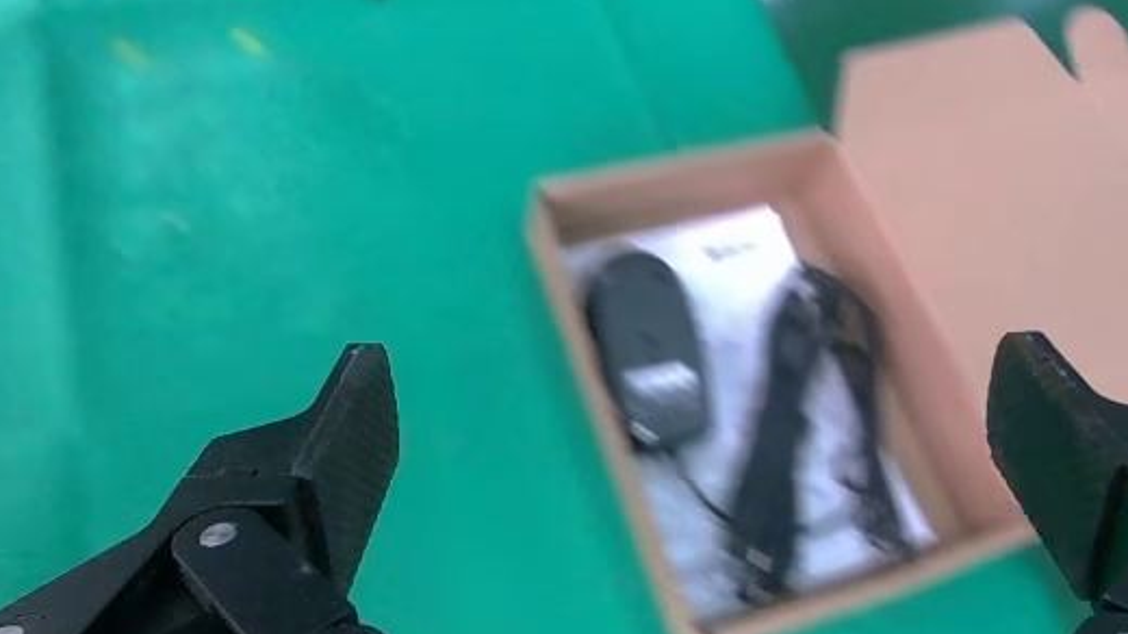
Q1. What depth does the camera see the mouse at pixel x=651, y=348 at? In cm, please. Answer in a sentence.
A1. The distance between the lens and the mouse at pixel x=651, y=348 is 49 cm.

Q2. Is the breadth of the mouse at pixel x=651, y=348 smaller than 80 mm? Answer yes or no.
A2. Yes.

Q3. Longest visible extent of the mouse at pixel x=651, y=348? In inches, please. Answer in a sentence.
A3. The real-world length of the mouse at pixel x=651, y=348 comes to approximately 4 in.

